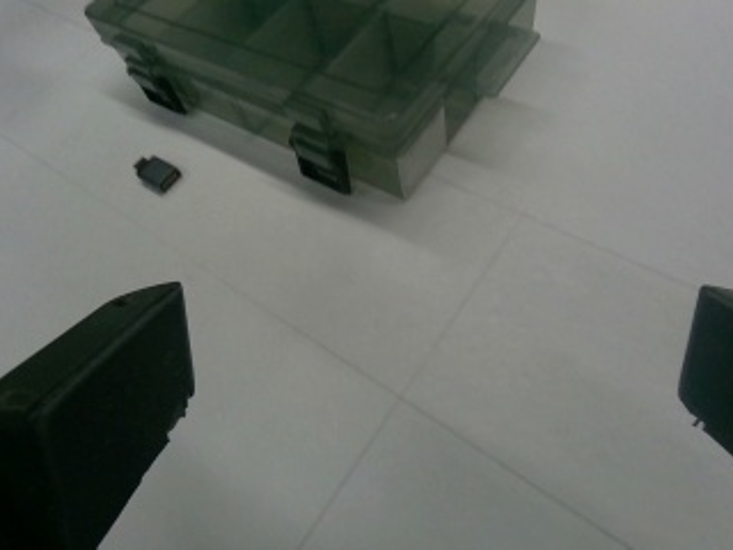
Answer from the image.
**What's the distance from my viewpoint to the box at column 314, row 69?
1) 20.3 centimetres
2) 44.6 centimetres
3) 97.7 centimetres
4) 214.2 centimetres**
1

**What's the distance from my viewpoint to pixel column 184, row 115?
1) 13.4 centimetres
2) 28.2 centimetres**
2

**What's the distance from my viewpoint to pixel column 58, row 97?
1) 31.5 centimetres
2) 18.4 centimetres**
1

**What's the distance from my viewpoint to pixel column 456, row 475?
1) 27.6 centimetres
2) 16.6 centimetres
3) 76.4 centimetres
4) 46.0 centimetres**
2

